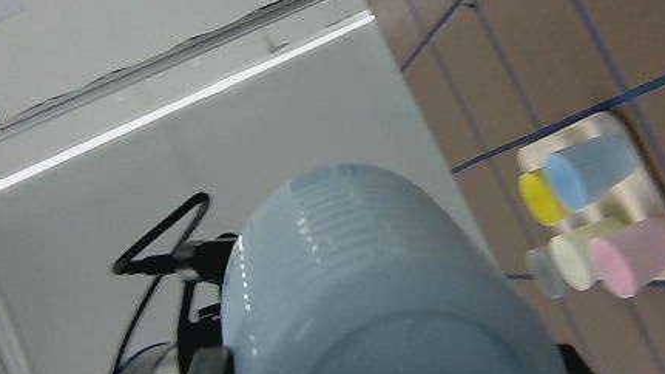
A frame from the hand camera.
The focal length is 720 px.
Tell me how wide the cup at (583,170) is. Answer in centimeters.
6.2 cm

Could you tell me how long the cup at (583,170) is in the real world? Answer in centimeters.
10.3 cm

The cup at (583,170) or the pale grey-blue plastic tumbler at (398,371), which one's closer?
the pale grey-blue plastic tumbler

